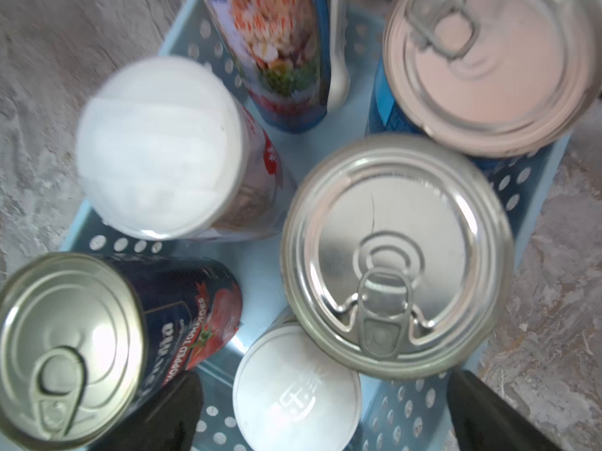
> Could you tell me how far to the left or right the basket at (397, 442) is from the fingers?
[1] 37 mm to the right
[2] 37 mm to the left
1
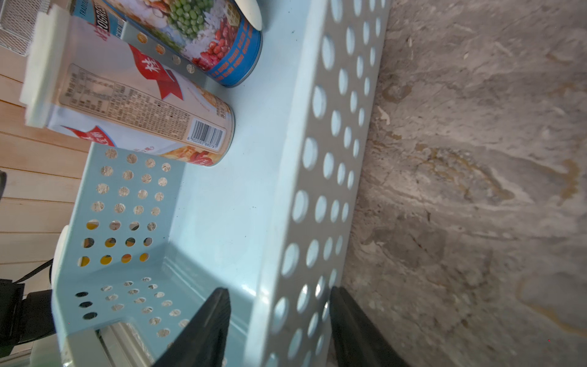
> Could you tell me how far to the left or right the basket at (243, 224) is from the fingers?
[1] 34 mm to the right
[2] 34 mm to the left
2
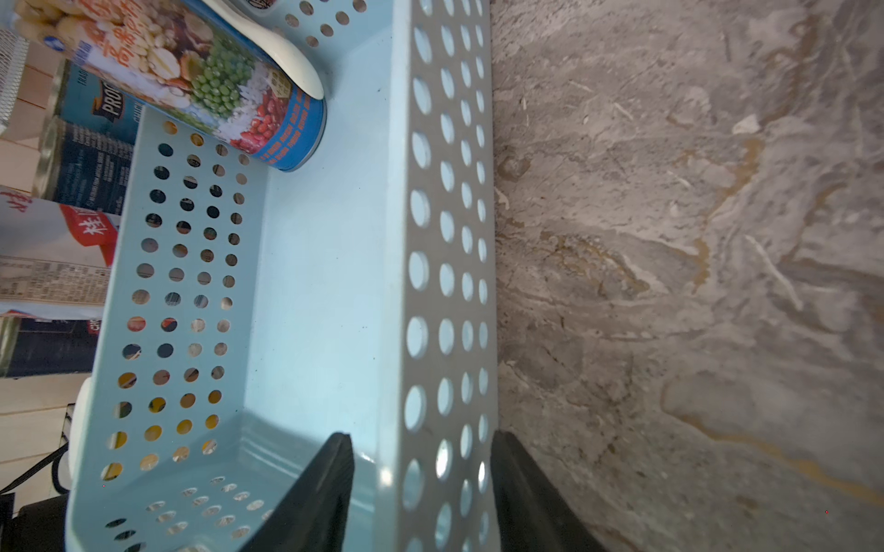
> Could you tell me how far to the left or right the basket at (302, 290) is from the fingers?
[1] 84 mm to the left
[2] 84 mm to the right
1
